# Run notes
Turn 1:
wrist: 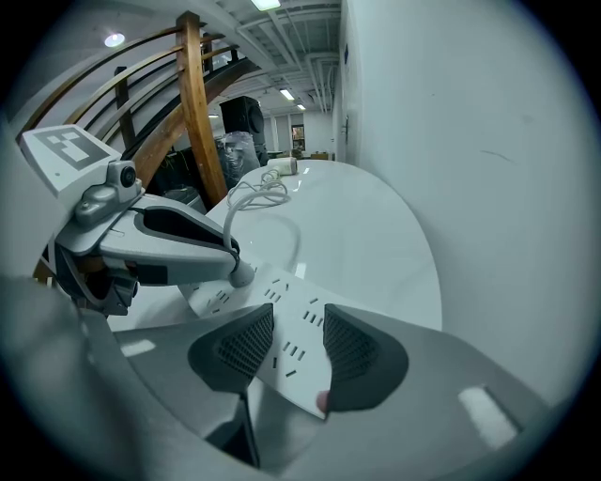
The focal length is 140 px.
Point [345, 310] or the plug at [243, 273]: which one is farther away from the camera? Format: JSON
{"value": "plug at [243, 273]"}

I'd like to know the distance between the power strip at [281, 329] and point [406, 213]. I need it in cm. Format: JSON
{"value_cm": 32.8}

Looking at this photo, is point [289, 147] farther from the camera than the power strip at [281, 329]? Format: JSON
{"value": true}

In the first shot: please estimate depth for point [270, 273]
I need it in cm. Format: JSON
{"value_cm": 15.0}

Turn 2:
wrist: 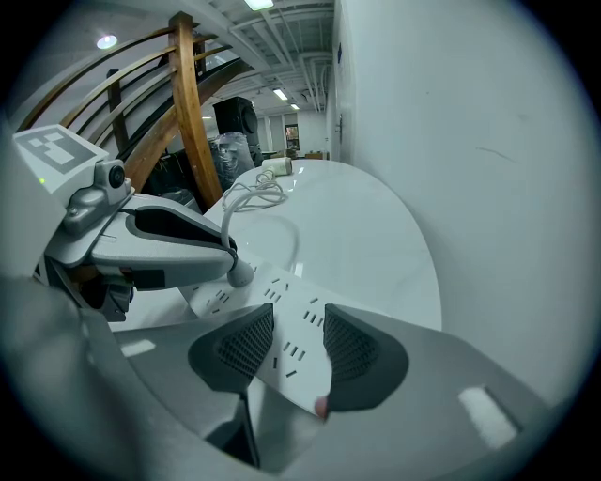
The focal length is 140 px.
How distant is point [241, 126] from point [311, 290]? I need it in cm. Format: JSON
{"value_cm": 245.3}

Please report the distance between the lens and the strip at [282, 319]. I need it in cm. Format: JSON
{"value_cm": 10.9}

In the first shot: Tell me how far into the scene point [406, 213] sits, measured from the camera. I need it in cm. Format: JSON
{"value_cm": 27.0}

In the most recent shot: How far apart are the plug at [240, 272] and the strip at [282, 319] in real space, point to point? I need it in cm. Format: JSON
{"value_cm": 6.2}

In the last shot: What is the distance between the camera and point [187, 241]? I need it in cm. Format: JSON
{"value_cm": 8.4}

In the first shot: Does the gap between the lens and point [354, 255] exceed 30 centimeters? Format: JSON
{"value": false}

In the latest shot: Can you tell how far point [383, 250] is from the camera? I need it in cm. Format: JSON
{"value_cm": 19.7}

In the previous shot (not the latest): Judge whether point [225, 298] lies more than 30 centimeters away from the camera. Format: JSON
{"value": false}

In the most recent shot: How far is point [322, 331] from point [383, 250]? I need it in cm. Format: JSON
{"value_cm": 15.6}

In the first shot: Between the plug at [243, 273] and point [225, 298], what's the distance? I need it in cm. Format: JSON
{"value_cm": 3.1}

